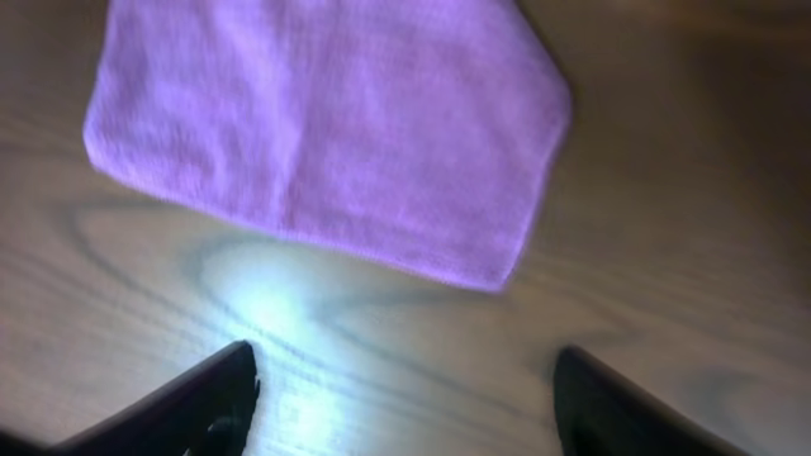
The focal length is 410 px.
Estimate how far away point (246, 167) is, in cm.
25.9
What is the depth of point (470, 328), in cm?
25.4
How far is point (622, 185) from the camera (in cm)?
24.1
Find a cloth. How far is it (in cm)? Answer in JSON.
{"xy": [347, 122], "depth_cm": 24.4}
